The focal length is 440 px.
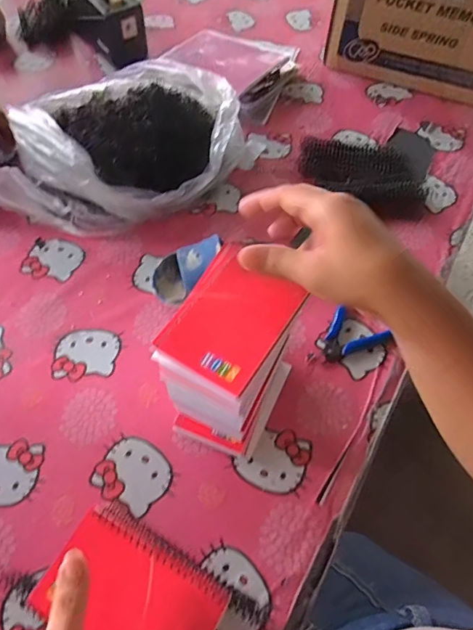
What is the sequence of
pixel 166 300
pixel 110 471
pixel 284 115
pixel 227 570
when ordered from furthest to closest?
pixel 284 115
pixel 166 300
pixel 110 471
pixel 227 570

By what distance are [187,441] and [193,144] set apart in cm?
43.0

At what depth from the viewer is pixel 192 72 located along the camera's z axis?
28.55 inches

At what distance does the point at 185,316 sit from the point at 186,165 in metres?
0.359

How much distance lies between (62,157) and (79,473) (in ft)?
1.386

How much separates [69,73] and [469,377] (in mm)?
943

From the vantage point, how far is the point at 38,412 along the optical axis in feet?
1.610

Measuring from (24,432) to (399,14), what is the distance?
0.883m

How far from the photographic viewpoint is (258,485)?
0.461 meters

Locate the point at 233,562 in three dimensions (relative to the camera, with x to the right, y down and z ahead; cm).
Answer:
(-0.3, 24.6, 41.6)

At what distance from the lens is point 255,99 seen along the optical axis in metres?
0.801

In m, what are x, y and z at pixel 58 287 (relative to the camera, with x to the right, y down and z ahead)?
(-0.244, -0.036, 0.594)

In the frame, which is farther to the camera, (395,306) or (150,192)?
(150,192)

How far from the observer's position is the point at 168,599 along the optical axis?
1.023 feet

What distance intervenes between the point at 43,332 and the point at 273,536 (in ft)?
1.213

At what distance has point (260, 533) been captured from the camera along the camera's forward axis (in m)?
0.430

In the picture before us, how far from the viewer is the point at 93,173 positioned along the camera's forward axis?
613mm

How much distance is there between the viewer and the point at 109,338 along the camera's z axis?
1.818ft

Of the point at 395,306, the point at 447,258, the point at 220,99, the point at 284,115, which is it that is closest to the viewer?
the point at 395,306

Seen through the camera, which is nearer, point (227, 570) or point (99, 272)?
point (227, 570)

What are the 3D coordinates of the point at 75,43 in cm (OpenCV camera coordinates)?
(-33.5, -55.7, 95.1)

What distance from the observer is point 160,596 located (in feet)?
1.026

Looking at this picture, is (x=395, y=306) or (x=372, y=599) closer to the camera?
(x=395, y=306)
